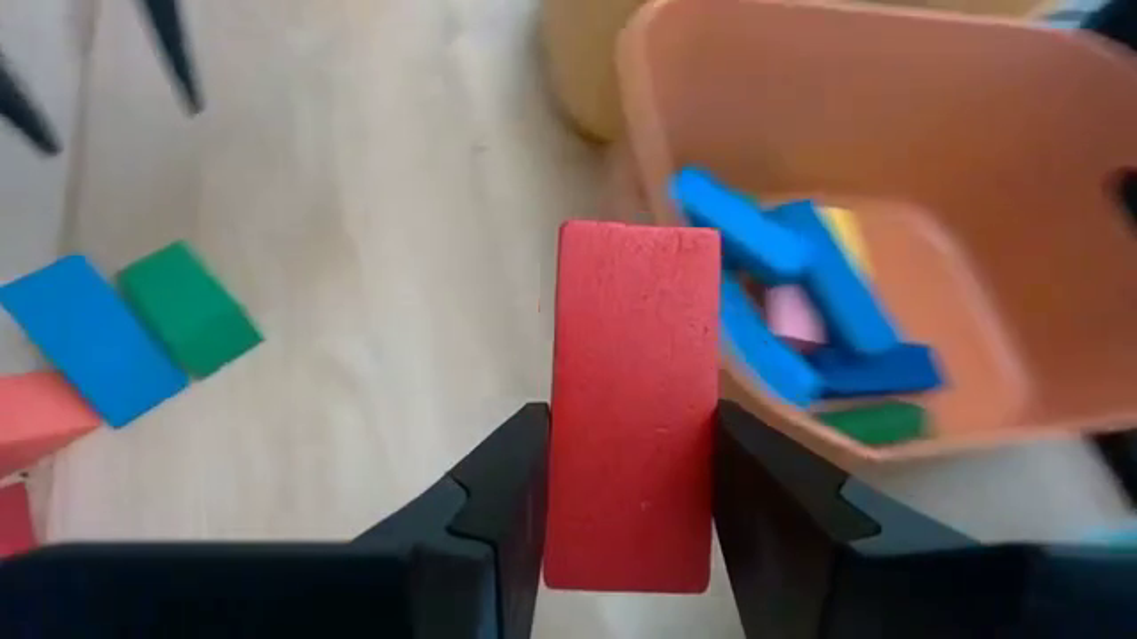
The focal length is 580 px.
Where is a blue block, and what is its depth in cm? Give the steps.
Location: (61, 300)
Endpoints: (36, 272), (151, 407)
Apparent size = √((151 - 36)² + (407 - 272)²) = 177 px
Physical size ≈ 6.3 cm
Depth = focal length × physical size / apparent size = 580 × 6.3 / 177 = 20.6 cm
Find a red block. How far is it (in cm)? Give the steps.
Location: (636, 272)
Endpoints: (625, 590), (642, 228)
Apparent size = √((642 - 625)² + (590 - 228)²) = 362 px
Physical size ≈ 5.9 cm
Depth = focal length × physical size / apparent size = 580 × 5.9 / 362 = 9.5 cm
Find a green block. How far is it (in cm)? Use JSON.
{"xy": [190, 313], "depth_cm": 22.5}
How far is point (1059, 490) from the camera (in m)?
0.30
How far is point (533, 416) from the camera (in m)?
0.10
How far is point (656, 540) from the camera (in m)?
0.09
